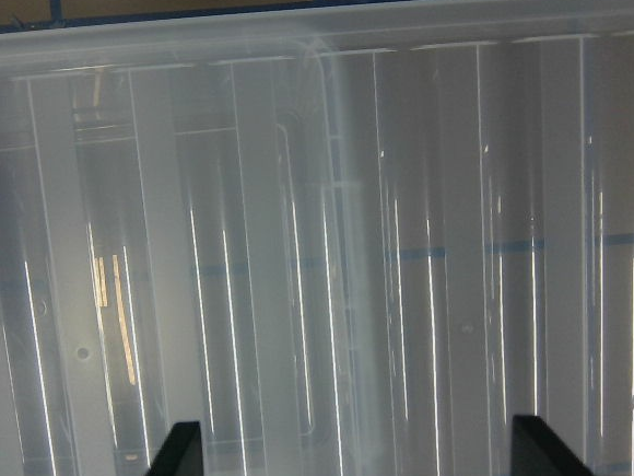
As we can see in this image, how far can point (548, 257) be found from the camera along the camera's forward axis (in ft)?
1.65

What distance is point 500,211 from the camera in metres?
0.50

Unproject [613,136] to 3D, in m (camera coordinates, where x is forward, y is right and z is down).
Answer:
(0.492, 0.287, -0.098)

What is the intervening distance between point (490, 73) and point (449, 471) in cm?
39.9

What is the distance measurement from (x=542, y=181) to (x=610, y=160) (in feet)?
0.23

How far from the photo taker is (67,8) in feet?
1.54

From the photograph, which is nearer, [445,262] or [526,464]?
[526,464]

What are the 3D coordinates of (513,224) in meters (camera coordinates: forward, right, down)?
(0.499, 0.192, -0.013)

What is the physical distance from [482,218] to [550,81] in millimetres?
143

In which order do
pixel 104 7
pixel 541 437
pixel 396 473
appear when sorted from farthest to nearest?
1. pixel 396 473
2. pixel 104 7
3. pixel 541 437

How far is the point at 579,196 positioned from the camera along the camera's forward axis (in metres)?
0.50

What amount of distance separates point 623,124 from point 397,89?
0.22m

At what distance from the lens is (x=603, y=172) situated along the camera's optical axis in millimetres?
496

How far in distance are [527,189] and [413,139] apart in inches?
4.80

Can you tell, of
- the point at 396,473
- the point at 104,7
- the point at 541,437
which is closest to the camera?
the point at 541,437

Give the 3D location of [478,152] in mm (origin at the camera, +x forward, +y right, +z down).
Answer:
(491, 155, -82)

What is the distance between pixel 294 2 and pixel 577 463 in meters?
0.46

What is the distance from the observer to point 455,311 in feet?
1.66

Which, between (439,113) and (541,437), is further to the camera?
(439,113)

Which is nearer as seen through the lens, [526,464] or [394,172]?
[526,464]

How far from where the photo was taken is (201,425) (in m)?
0.51

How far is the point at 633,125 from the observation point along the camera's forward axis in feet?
1.61

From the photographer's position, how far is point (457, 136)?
0.49 m
